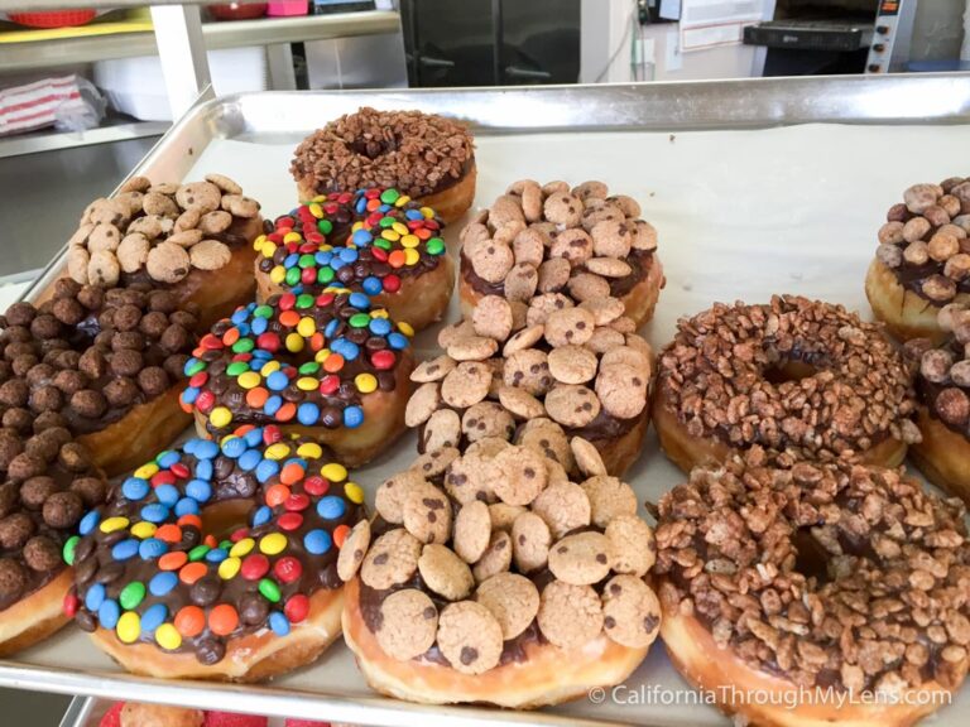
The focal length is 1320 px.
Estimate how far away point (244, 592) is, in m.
0.417
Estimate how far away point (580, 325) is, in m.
0.469
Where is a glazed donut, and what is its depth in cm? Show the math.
Position in the image: (499, 583)
Edges: (347, 596), (648, 568)
Size in pixels = √((648 - 347)² + (596 - 568)²) = 302 px
True size ≈ 9.2 cm
Distance = focal length × true size / size in pixels = 1320 × 9.2 / 302 = 40.2 cm
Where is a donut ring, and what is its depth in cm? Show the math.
Position in the image: (214, 578)
Edges: (80, 624), (360, 490)
Size in pixels = √((360 - 80)² + (624 - 490)²) = 310 px
True size ≈ 10.0 cm
Distance = focal length × true size / size in pixels = 1320 × 10.0 / 310 = 42.6 cm
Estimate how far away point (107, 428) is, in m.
0.478
